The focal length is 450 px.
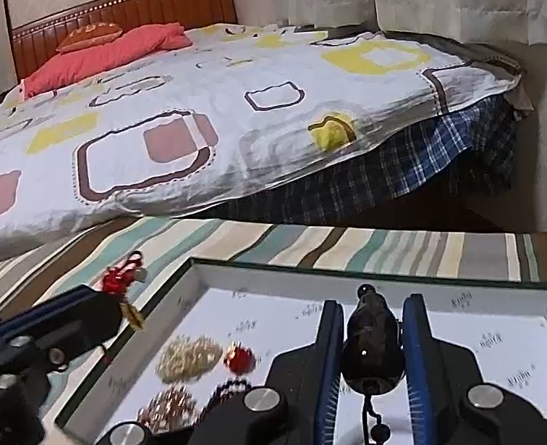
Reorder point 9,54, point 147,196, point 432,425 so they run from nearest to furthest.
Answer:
point 432,425
point 147,196
point 9,54

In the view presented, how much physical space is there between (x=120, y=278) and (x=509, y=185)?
1037 mm

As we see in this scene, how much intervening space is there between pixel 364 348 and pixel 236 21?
285.1cm

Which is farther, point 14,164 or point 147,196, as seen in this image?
point 14,164

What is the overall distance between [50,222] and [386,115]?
2.036ft

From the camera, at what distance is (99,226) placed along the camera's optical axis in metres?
0.647

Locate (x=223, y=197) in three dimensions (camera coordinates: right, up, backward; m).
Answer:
(-0.083, 0.040, -0.731)

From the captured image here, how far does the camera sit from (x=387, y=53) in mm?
983

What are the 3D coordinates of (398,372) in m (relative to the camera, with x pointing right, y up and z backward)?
(0.031, -0.039, -0.107)

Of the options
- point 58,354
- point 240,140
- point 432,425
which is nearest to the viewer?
point 432,425

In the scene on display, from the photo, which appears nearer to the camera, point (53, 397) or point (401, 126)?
point (53, 397)

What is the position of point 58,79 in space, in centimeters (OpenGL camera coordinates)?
(-109.1, 66.9, -192.8)

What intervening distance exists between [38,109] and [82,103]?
0.414 metres

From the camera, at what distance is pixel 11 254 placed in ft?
2.052

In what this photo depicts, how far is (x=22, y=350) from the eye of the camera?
11.7cm

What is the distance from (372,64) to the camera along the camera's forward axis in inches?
36.94

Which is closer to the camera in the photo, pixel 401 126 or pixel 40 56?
pixel 401 126

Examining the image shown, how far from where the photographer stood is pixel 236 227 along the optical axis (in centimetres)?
57.8

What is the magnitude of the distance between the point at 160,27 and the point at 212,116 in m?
1.590

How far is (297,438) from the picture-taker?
7.3cm

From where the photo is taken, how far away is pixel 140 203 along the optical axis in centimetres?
68.7

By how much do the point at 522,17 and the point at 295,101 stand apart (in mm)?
499

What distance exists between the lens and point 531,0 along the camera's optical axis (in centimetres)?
69.4
